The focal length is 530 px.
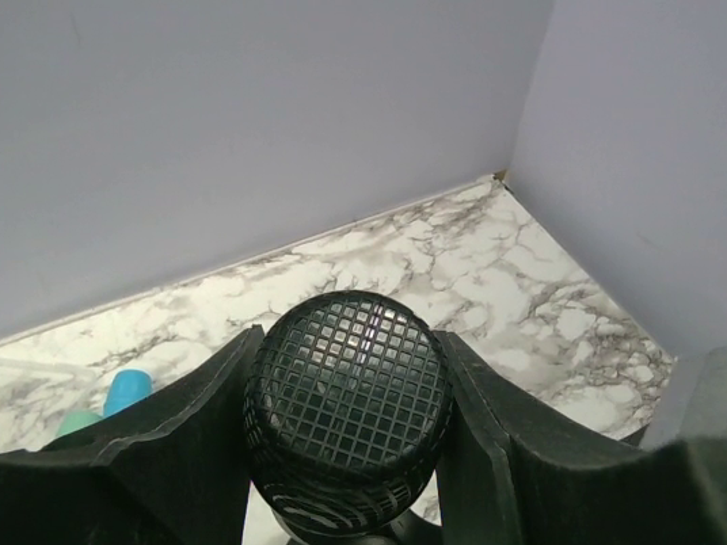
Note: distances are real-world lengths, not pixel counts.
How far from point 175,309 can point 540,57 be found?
58.5cm

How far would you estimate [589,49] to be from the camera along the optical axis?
2.098 ft

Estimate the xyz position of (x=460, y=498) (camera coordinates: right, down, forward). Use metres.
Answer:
(0.018, 0.041, 0.095)

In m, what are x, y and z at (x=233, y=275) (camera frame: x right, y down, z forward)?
(-0.171, 0.005, 0.706)

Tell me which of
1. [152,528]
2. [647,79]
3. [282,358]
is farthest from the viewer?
[647,79]

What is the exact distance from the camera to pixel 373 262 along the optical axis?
724 mm

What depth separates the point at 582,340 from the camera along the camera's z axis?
0.65 meters

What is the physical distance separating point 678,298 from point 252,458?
2.212 feet

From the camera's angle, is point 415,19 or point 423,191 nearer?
point 415,19

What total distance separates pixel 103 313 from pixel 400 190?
0.43 meters

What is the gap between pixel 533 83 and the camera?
745 millimetres

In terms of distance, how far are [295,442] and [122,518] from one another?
39mm

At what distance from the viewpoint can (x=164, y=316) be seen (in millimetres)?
662

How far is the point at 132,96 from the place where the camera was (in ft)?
1.67

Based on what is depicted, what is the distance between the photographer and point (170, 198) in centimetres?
61.0

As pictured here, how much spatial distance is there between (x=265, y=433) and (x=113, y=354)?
23.54 inches

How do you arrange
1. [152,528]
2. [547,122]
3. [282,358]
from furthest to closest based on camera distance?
[547,122]
[282,358]
[152,528]

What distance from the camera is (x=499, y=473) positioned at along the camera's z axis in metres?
0.07

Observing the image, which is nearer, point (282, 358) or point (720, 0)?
point (282, 358)

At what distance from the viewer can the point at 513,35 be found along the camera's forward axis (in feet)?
2.19

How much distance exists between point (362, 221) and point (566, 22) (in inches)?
14.50

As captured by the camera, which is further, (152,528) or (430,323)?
(430,323)

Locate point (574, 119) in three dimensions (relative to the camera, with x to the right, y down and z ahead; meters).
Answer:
(0.282, -0.204, 0.701)
